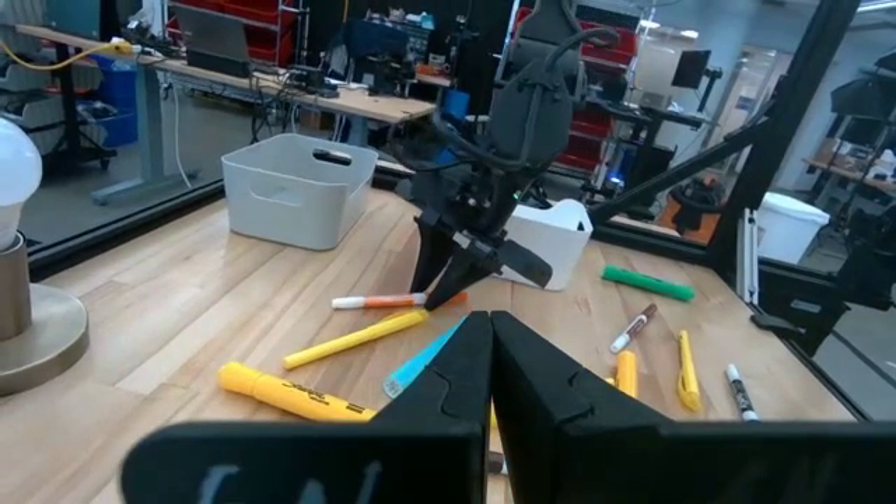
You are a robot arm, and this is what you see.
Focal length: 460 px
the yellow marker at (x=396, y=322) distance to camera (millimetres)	400
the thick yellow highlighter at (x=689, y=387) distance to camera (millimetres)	397
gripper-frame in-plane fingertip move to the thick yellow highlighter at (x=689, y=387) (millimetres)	right: 198, then down: 188
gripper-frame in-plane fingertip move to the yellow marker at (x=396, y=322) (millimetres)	left: 59, then down: 136
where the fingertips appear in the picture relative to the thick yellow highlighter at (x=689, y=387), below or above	above
